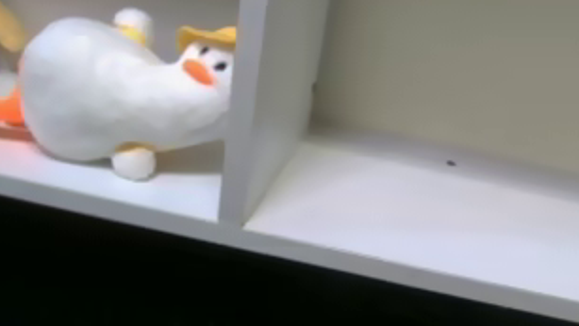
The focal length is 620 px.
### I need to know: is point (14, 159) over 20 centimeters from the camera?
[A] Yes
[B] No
A

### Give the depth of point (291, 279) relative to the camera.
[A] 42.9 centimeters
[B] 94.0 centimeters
A

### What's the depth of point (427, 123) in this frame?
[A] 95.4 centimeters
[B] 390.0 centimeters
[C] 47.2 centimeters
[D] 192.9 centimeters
C

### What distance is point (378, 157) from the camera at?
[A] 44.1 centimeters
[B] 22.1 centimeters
A

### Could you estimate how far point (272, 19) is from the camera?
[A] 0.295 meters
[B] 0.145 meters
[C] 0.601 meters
A

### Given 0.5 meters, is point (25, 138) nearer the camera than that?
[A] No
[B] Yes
B

